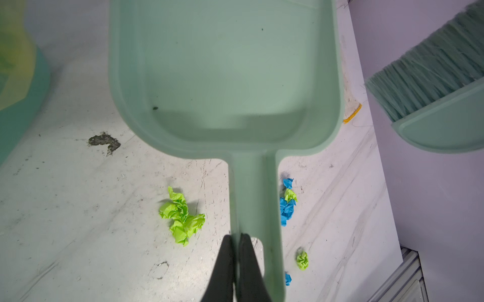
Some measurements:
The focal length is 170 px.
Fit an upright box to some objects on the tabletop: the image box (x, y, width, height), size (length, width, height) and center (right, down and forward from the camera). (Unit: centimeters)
- crumpled green paper: [159, 187, 46, 59], [6.5, 4.4, 2.2], [-8.5, 8.2, 22.8] cm

